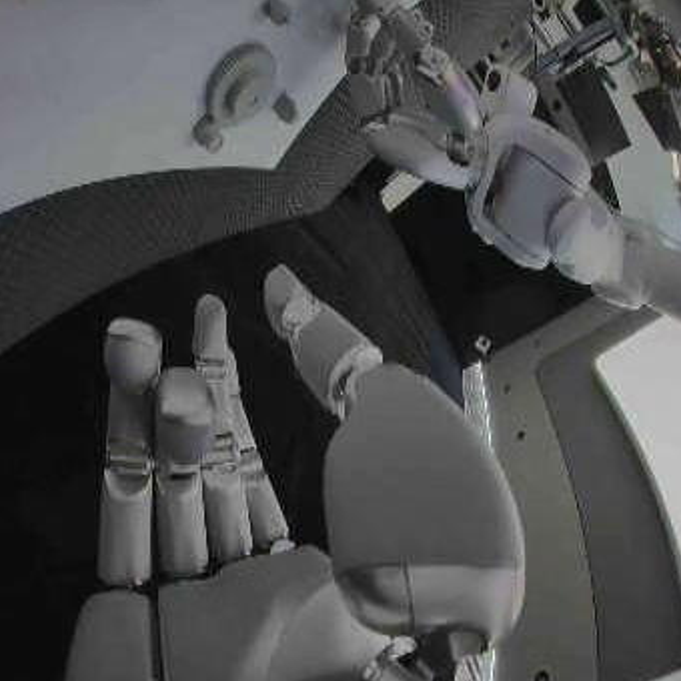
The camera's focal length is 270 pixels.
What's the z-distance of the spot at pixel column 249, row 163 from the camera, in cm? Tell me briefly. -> Estimated at 28.5 cm.
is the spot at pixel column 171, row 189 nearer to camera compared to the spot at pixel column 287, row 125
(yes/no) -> Yes
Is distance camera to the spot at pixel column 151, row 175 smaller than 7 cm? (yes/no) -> No
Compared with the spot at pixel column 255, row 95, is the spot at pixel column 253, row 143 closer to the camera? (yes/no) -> No
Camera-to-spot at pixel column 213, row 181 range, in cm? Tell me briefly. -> About 25.8 cm.
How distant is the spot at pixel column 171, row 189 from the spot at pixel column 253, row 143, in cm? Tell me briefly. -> That's roughly 9.7 cm.
